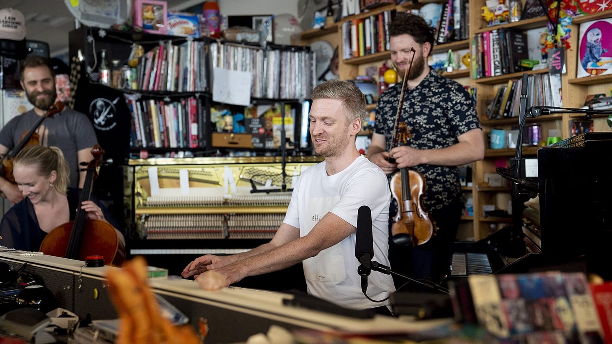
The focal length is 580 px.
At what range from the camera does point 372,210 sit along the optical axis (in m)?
2.09

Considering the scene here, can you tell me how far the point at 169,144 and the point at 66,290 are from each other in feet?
12.1

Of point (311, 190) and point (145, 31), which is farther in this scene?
point (145, 31)

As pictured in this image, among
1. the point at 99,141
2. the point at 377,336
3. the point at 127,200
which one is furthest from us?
the point at 99,141

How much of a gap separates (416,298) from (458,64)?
14.4 feet

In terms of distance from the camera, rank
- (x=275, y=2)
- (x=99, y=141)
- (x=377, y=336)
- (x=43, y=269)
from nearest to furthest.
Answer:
(x=377, y=336) → (x=43, y=269) → (x=99, y=141) → (x=275, y=2)

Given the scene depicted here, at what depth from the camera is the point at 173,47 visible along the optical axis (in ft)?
17.0

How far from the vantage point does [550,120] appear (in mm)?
4398

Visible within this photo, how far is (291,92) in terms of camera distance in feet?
18.6

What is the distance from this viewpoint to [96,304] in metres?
1.50

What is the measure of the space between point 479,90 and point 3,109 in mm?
3992

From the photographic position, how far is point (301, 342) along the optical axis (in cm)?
82

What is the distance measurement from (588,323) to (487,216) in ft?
13.0

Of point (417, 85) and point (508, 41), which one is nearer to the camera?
point (417, 85)

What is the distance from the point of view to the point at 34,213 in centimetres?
291

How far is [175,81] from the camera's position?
518 centimetres

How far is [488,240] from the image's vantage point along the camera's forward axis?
3.14 metres

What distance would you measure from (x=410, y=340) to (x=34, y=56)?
152 inches

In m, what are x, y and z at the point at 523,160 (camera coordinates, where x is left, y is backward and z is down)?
(-1.24, -3.34, -0.06)

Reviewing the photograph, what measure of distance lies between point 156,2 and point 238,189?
7.50ft

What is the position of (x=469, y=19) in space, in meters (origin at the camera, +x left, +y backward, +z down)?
(-1.32, -4.72, -1.23)

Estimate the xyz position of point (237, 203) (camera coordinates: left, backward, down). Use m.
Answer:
(0.45, -3.81, 0.21)

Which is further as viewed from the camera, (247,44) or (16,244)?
(247,44)
